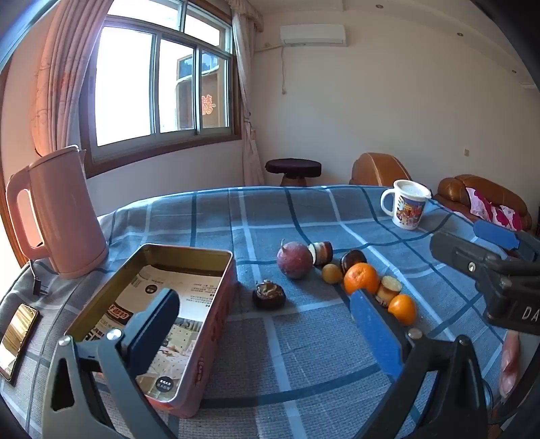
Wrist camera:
Relative to the camera, pixel 203,352 sits at a depth of 15cm.
The range offset of pixel 178,190 beyond pixel 322,197 is 103cm.
Between pixel 344,165 and pixel 410,334, the one that lies farther from the camera is pixel 344,165.
As far as I can tell, pixel 258,117 is 234cm from the camera.
The z-distance from the camera to pixel 432,190 is 200cm.
Measured point to point, pixel 178,190 and pixel 322,197 are 132cm apart.
Pixel 410,334 and pixel 203,352 are 15cm apart.
